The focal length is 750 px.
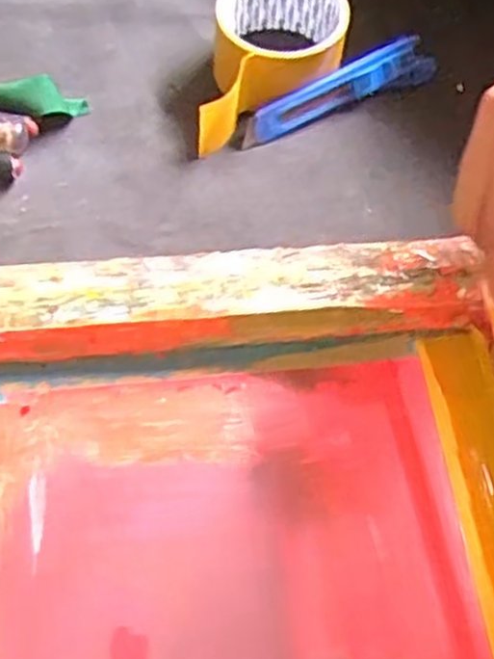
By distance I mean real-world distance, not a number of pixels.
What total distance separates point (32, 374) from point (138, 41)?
0.835 ft

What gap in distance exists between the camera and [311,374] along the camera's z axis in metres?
0.426

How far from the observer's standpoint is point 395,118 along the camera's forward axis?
1.725 feet

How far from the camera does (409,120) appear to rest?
20.72 inches

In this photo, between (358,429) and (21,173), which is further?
(21,173)

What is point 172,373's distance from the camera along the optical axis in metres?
0.419

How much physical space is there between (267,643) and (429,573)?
0.088 m

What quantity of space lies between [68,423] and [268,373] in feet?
0.372

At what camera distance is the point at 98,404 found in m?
0.407

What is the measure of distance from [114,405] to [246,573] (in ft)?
0.377

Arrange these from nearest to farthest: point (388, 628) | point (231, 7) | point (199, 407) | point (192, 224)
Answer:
1. point (388, 628)
2. point (199, 407)
3. point (192, 224)
4. point (231, 7)

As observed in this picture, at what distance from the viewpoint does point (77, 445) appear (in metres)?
0.393

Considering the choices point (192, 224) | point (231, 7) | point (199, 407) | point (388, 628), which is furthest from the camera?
point (231, 7)

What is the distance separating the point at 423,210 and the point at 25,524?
31.1 centimetres

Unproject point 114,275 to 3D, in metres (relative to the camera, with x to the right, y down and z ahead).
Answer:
(-0.073, -0.029, 0.412)

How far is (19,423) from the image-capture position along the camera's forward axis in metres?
0.396

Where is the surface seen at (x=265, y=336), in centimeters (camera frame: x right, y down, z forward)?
(1.0, 0.5, 42.4)

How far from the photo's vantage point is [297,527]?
38.3 cm

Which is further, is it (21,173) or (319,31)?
(319,31)

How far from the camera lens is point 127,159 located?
48.5 cm

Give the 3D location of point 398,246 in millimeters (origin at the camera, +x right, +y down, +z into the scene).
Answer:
(83, -45, 433)
